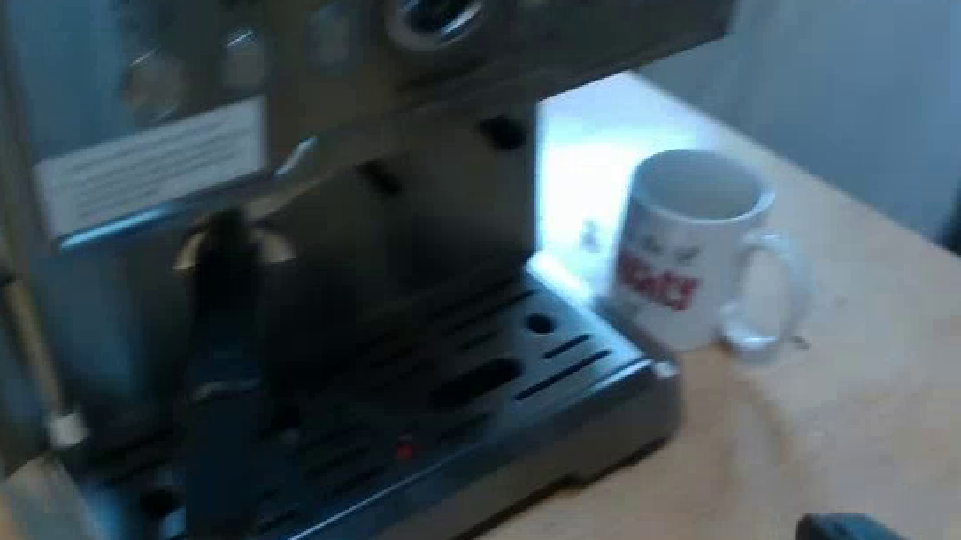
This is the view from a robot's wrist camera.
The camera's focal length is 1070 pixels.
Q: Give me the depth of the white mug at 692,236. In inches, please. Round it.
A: About 23 inches
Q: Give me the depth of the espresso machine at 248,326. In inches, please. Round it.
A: About 14 inches
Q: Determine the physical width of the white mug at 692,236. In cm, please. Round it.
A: About 10 centimeters
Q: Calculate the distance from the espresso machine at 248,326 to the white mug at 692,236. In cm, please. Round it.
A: About 32 centimeters
